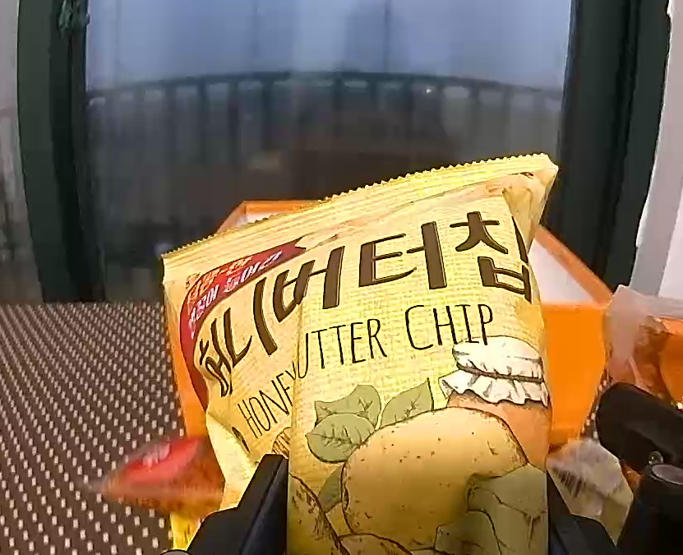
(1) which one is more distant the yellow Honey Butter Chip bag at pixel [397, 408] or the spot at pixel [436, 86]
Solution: the spot at pixel [436, 86]
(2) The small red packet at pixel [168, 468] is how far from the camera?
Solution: 24.3 cm
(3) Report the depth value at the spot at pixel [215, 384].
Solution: 13.8 cm
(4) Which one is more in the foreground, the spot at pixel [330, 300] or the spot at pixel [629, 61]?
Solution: the spot at pixel [330, 300]
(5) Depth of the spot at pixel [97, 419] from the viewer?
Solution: 37.7 cm
